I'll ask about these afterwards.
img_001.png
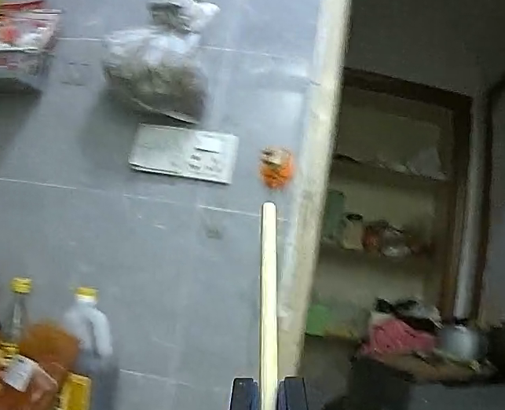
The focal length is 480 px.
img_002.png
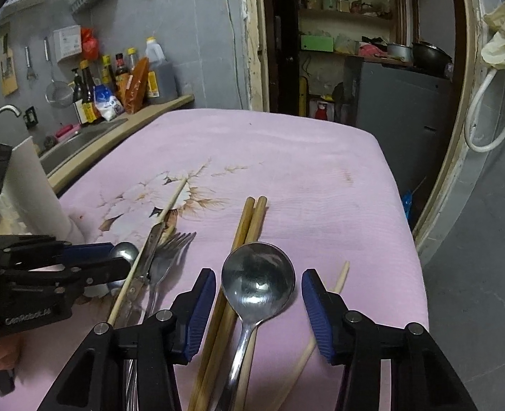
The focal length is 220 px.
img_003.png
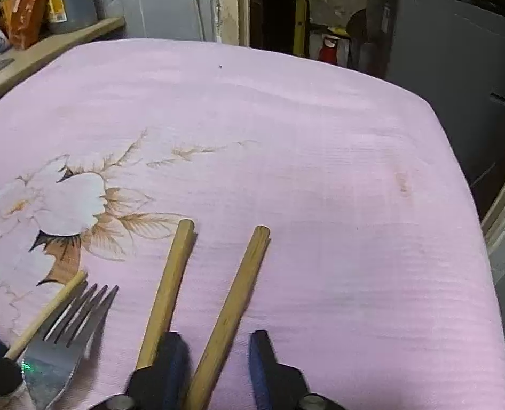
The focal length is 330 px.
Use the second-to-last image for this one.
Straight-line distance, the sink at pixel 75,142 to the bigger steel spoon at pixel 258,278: 0.9 m.
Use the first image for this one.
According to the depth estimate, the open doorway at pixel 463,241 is 2.0 m from the camera.
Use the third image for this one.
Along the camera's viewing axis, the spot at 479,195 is 0.8 m out.
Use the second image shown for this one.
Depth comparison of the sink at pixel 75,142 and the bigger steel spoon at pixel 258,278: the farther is the sink.
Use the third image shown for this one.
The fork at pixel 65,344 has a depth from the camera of 0.1 m.
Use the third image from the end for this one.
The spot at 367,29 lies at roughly 2.2 m from the camera.
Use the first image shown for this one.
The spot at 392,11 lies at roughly 2.0 m from the camera.
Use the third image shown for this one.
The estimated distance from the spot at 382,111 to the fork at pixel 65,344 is 0.3 m.
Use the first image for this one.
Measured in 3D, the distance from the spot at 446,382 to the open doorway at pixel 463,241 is 1.0 m.
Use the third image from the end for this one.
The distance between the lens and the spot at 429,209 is 2.2 m.
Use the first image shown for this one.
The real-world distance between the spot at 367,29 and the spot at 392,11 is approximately 0.2 m.
